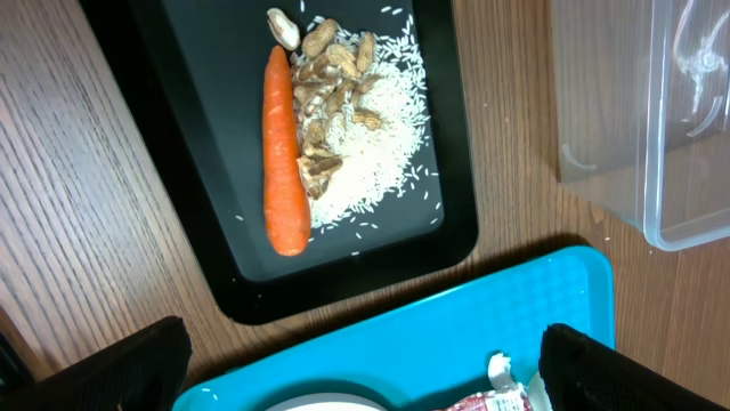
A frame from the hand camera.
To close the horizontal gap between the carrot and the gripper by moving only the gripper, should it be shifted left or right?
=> Left
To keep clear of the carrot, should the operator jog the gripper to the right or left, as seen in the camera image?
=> Right
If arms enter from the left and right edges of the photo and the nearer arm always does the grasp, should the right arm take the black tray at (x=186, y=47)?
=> No
